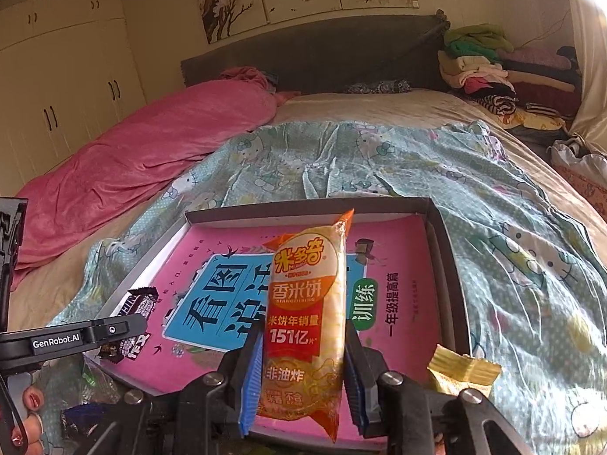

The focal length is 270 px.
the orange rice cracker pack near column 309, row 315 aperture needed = 3.2 centimetres
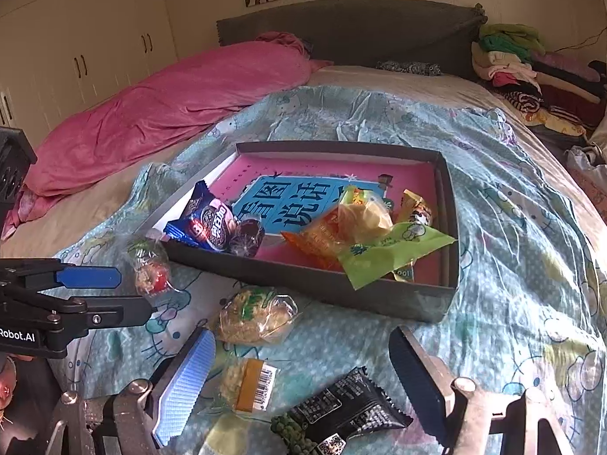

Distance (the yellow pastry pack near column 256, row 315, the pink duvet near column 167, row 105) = 69.4 centimetres
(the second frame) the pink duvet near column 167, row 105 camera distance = 57.1 centimetres
